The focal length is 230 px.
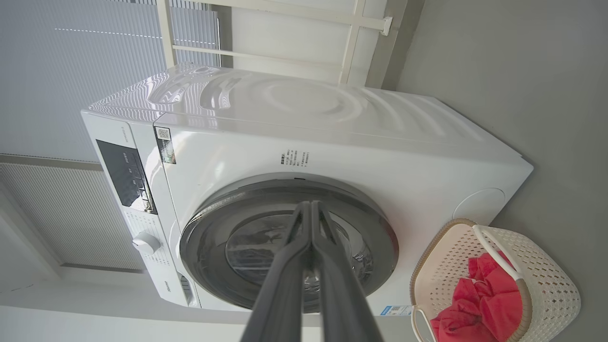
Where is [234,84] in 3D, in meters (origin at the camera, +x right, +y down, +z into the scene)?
(-0.177, -0.224, 0.585)

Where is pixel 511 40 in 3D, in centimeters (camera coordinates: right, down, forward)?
(47.7, -30.4, 50.5)

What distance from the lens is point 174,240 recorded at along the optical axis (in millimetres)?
520

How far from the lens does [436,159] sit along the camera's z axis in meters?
0.393

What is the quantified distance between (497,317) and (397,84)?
95.2 cm

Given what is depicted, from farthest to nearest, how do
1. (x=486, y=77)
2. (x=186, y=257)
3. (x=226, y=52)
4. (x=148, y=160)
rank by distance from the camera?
1. (x=226, y=52)
2. (x=486, y=77)
3. (x=186, y=257)
4. (x=148, y=160)

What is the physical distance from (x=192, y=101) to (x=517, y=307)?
26.33 inches

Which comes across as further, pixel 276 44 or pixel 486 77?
pixel 276 44

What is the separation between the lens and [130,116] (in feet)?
1.229

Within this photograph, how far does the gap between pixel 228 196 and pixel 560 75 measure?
63.5 centimetres

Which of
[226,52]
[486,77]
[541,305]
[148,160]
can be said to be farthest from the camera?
[226,52]

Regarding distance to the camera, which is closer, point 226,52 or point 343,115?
point 343,115

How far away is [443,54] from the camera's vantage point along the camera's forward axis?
2.498 feet

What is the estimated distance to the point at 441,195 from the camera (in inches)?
17.12

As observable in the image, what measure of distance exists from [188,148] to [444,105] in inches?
27.36

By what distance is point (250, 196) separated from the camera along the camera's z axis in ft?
1.269

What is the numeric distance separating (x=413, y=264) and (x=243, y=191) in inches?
17.51

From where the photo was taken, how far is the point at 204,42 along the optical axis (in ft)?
3.404

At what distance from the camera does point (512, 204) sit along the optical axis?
471 mm

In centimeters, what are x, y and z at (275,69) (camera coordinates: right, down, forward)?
(-13.8, -49.6, 111.1)

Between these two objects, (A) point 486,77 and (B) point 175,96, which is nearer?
(B) point 175,96

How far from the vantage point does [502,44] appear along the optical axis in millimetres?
533

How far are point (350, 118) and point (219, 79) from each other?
1.224ft
